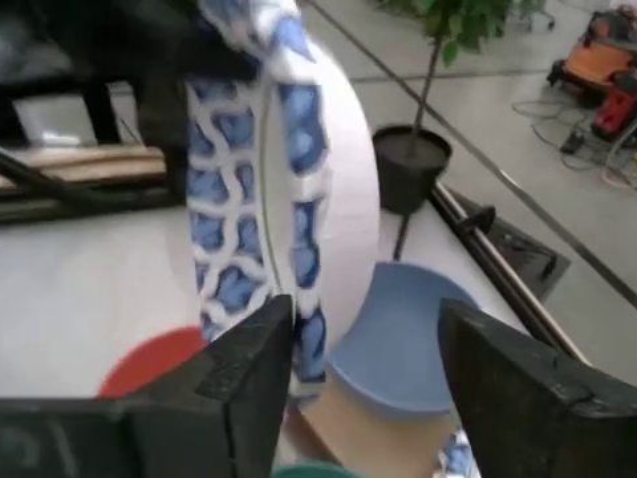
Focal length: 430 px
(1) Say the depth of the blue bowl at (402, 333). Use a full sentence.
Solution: The camera is separated from the blue bowl at (402, 333) by 16.2 in.
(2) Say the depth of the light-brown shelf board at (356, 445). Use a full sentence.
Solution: The camera is separated from the light-brown shelf board at (356, 445) by 14.3 in.
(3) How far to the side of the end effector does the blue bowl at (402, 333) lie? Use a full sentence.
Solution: Laterally, the blue bowl at (402, 333) lies away from the gripper tips by 2.4 in to the right.
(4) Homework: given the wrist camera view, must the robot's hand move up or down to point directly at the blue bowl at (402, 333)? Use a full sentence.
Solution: In my own camera frame, to point at the blue bowl at (402, 333) I have to go down.
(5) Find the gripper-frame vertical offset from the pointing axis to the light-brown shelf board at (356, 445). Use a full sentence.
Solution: In the gripper frame, the vertical correction needed to align with the light-brown shelf board at (356, 445) is 9.2 in down.
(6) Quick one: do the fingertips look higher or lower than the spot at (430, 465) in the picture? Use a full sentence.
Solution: The fingertips are higher in the picture.
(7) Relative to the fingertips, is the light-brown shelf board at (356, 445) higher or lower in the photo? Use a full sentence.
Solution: In the photo, the light-brown shelf board at (356, 445) appears lower than the fingertips.
